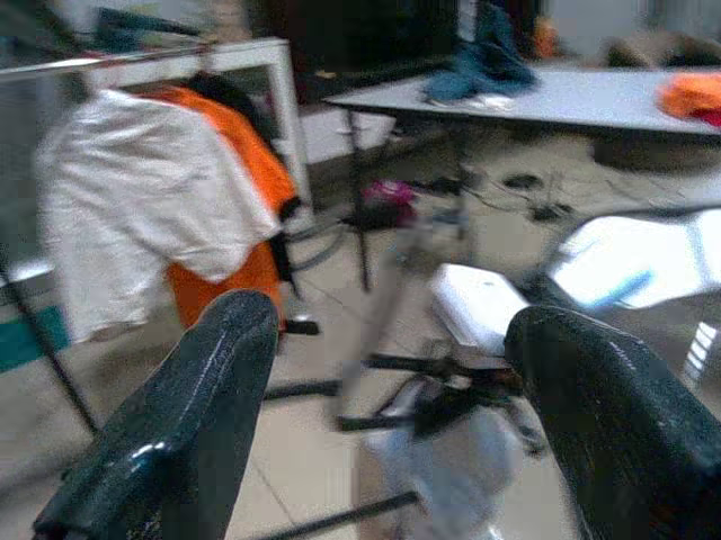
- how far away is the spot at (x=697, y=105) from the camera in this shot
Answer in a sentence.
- I'd say 77cm.
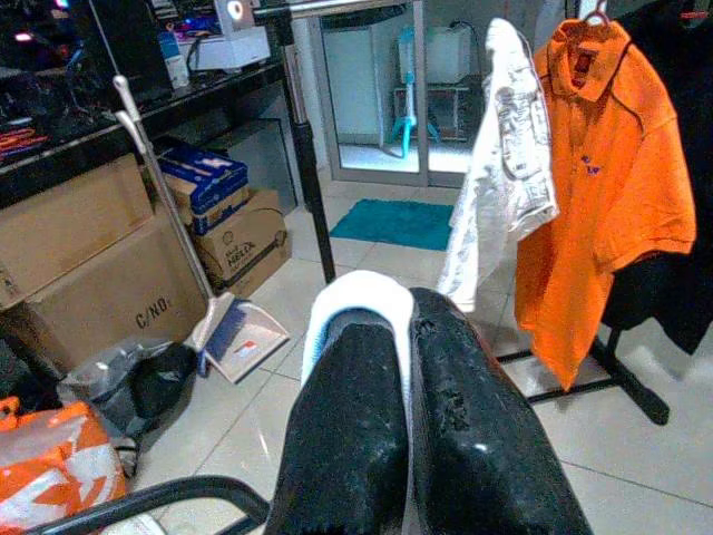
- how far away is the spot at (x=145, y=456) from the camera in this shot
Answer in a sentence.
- I'd say 108cm.
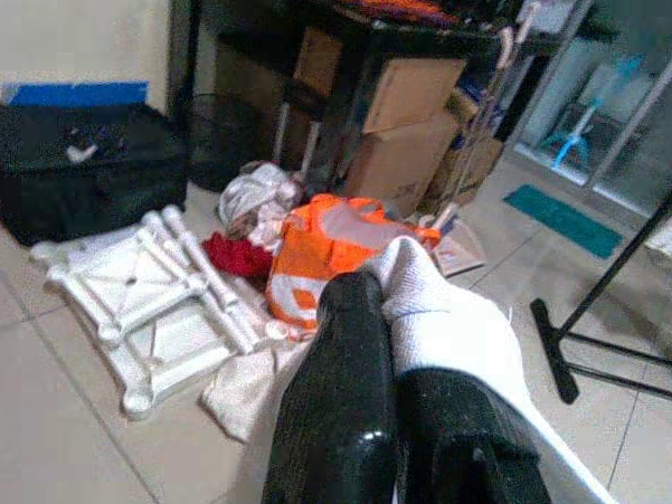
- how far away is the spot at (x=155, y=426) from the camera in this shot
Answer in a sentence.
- I'd say 87cm.
